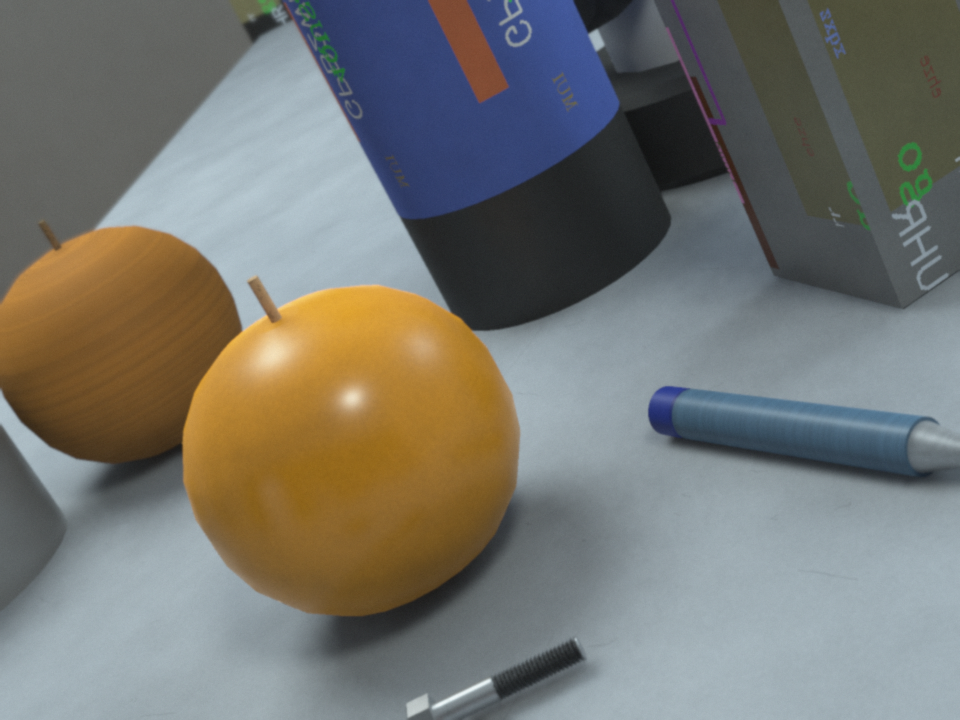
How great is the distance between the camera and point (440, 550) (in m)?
0.280

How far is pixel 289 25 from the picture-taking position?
1.465 metres

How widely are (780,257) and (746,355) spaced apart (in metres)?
0.034

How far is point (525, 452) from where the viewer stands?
0.342 metres

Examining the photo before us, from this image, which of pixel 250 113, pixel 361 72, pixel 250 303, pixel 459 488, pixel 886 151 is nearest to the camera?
pixel 459 488

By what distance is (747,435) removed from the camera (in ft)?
0.936

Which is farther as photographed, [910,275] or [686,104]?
[686,104]

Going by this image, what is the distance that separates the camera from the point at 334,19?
0.385m

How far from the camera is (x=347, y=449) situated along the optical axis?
0.876ft

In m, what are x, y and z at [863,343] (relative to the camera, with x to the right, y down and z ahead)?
(0.085, -0.004, 0.310)

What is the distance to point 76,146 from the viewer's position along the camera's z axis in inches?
158.19

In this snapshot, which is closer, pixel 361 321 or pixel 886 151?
pixel 361 321

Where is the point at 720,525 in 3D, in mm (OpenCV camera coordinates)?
(47, 32, 274)

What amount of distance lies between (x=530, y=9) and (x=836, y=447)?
17.5cm

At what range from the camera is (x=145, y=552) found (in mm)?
399

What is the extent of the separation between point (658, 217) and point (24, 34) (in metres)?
3.802

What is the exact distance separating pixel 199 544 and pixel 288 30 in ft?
3.663
